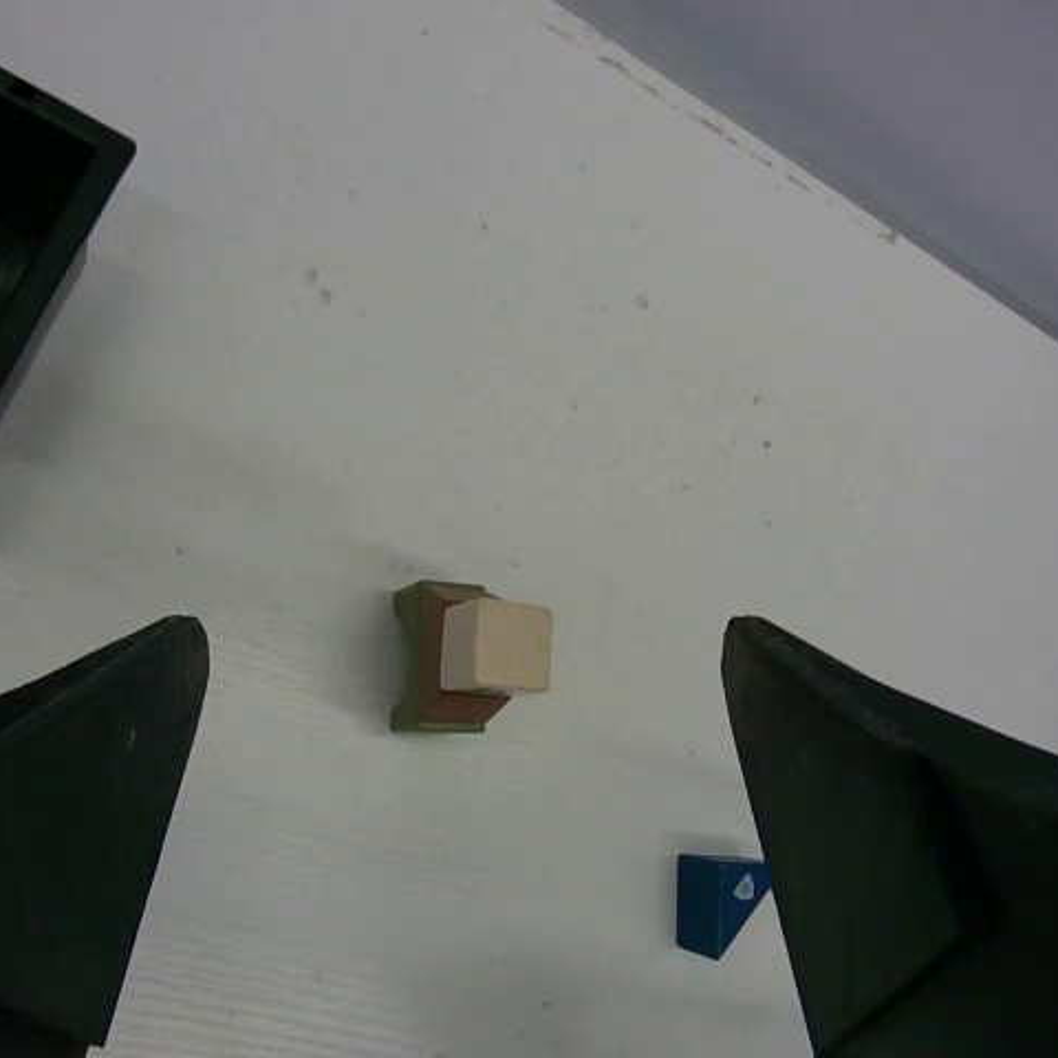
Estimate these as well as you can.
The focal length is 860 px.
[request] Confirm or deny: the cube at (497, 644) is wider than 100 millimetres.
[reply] No
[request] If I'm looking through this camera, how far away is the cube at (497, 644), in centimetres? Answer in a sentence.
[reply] Looking through the camera, the cube at (497, 644) is about 29.4 centimetres away.
